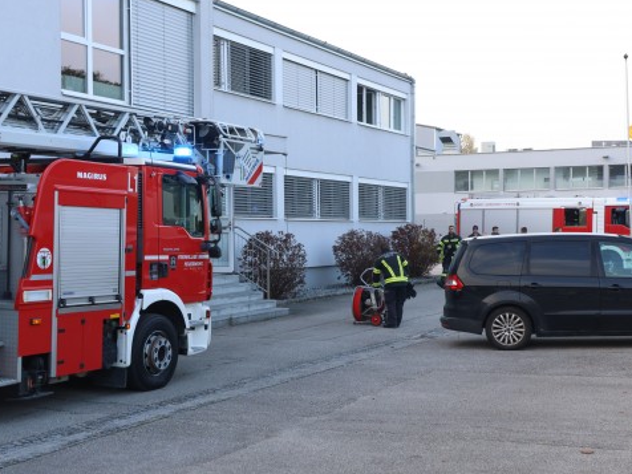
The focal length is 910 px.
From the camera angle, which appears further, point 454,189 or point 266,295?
point 454,189

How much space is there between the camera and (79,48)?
662 inches

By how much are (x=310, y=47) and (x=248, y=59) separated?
11.3ft

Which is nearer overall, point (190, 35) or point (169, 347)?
point (169, 347)

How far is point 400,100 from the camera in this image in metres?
32.5

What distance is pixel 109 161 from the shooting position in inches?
417

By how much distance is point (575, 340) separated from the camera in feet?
47.8

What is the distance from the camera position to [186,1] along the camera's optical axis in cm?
1982

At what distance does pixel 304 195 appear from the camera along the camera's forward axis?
25.6 metres

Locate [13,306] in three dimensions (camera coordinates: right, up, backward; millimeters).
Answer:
(-2881, -659, -8682)

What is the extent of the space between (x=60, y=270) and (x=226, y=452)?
2.78 metres

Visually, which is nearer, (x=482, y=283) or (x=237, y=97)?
(x=482, y=283)

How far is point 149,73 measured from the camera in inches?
736

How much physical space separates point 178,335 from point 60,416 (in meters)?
2.13

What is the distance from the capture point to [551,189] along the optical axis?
60220 mm

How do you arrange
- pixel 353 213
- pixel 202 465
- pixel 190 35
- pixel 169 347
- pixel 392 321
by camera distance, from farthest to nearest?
pixel 353 213 > pixel 190 35 > pixel 392 321 > pixel 169 347 > pixel 202 465

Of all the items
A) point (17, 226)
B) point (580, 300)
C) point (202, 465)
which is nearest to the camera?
point (202, 465)

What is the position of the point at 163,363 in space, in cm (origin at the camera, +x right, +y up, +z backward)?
(-181, -150, -1078)

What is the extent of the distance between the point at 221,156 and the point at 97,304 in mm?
3687

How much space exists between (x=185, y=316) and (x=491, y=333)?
5.07 metres

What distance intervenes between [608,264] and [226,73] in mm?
11633

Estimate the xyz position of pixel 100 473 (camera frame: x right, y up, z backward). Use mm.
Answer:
(-1682, -1842, -7067)

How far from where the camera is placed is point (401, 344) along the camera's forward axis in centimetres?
1473
